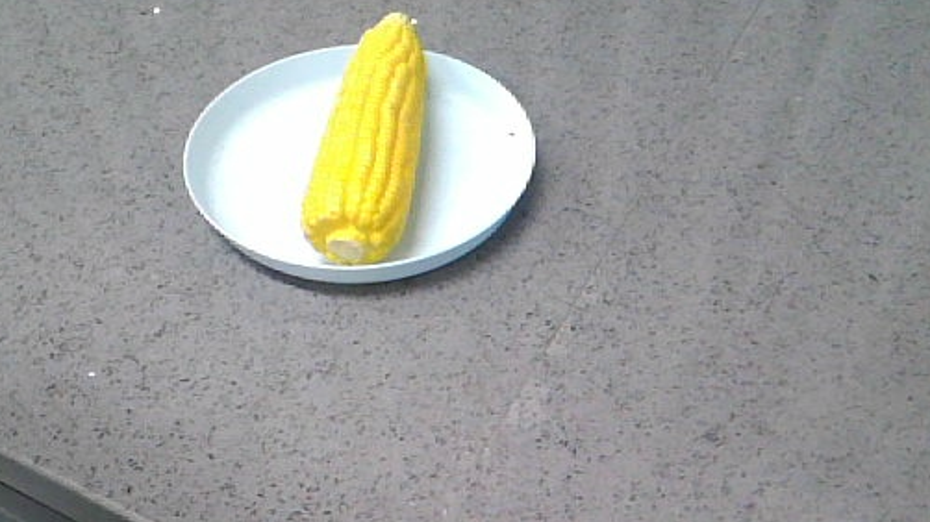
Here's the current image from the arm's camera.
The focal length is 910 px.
1. Looking at the corn, how wide is it?
0.048 metres
2. How far is the plate at (252, 141) located from the corn at (356, 206)?
0.124 metres
3. Would you say the plate or the corn is farther from the camera?
The plate
